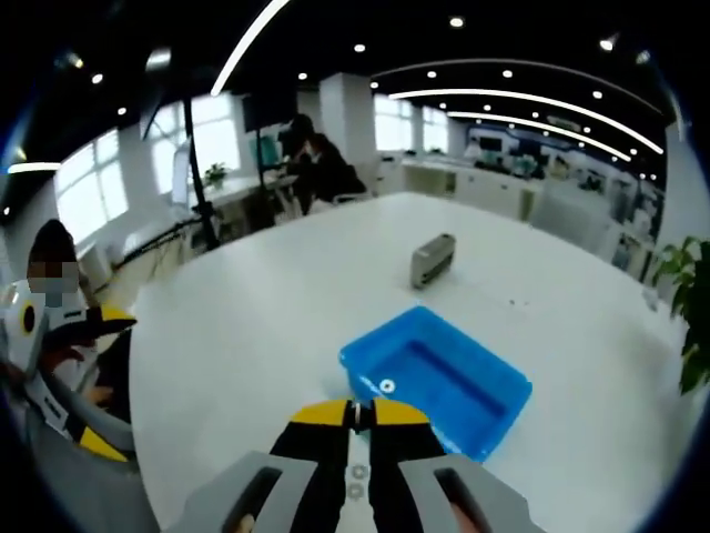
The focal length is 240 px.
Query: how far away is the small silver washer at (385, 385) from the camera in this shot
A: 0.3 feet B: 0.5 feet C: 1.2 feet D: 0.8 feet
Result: D
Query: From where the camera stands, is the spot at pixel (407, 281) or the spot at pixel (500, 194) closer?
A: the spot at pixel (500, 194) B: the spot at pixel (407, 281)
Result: B
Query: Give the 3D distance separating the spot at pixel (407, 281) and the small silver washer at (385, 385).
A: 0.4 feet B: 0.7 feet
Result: B
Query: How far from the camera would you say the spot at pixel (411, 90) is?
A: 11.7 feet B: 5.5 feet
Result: A
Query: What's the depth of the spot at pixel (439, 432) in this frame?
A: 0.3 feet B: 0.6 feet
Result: B
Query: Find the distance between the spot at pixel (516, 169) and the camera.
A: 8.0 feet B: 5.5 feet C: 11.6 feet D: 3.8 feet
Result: C
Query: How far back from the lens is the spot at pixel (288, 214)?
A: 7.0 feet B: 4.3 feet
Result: A
